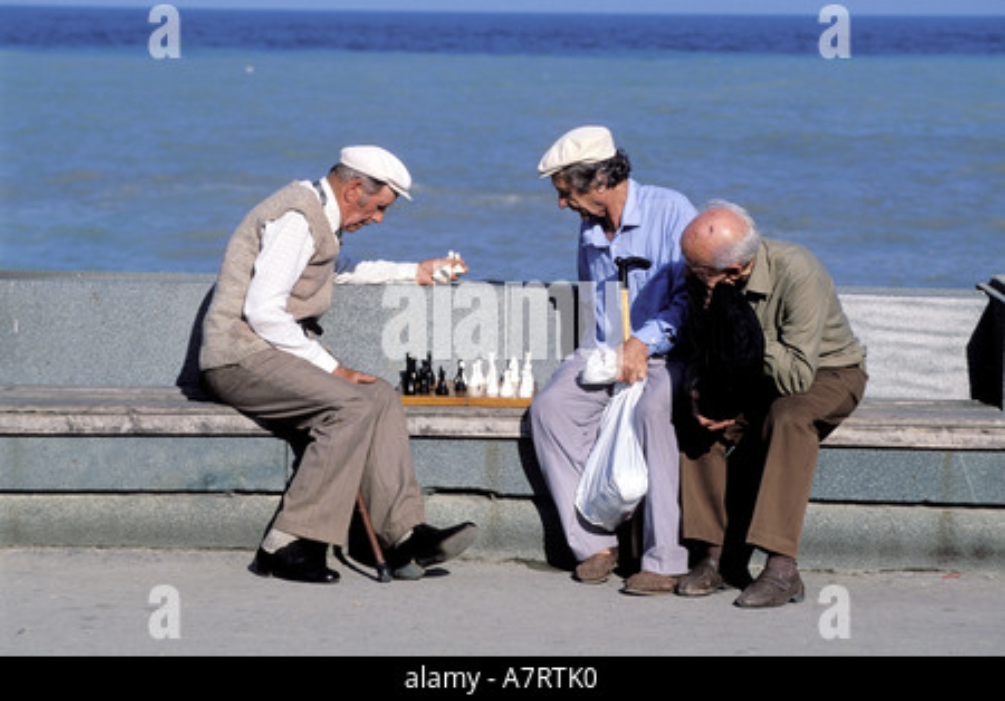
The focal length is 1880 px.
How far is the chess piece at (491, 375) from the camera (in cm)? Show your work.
Endpoints: (492, 352), (492, 397)
True size ≈ 15.5 cm
Apparent size = 397 − 352 = 45 px
Depth = focal length × true size / apparent size = 1880 × 15.5 / 45 = 647.6 cm
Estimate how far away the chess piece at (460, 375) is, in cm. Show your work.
Endpoints: (459, 359), (460, 396)
True size ≈ 12.8 cm
Apparent size = √((460 − 459)² + (396 − 359)²) = 37 px
Depth = focal length × true size / apparent size = 1880 × 12.8 / 37 = 650.4 cm
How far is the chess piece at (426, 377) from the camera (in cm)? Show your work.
Endpoints: (429, 353), (427, 395)
True size ≈ 14.6 cm
Apparent size = √((429 − 427)² + (395 − 353)²) = 42 px
Depth = focal length × true size / apparent size = 1880 × 14.6 / 42 = 653.5 cm
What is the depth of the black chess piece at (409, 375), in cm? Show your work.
Endpoints: (410, 354), (407, 395)
True size ≈ 14.4 cm
Apparent size = √((410 − 407)² + (395 − 354)²) = 41 px
Depth = focal length × true size / apparent size = 1880 × 14.4 / 41 = 660.3 cm
